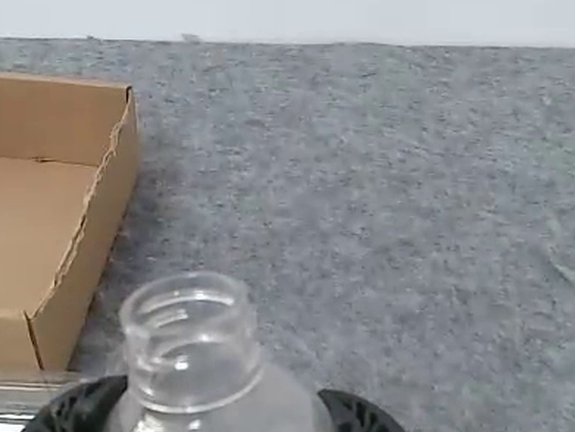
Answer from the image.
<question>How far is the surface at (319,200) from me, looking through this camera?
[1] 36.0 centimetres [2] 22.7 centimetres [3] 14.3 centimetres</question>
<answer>[1]</answer>
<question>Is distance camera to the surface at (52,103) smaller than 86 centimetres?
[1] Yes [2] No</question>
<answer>[1]</answer>
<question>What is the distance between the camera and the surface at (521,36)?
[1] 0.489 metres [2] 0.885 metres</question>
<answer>[1]</answer>
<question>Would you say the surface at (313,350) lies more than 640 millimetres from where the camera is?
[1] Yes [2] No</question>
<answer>[2]</answer>
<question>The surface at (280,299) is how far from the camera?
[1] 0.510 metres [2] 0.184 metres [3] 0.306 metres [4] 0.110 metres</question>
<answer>[3]</answer>
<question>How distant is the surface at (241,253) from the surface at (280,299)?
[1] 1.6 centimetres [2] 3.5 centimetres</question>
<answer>[2]</answer>
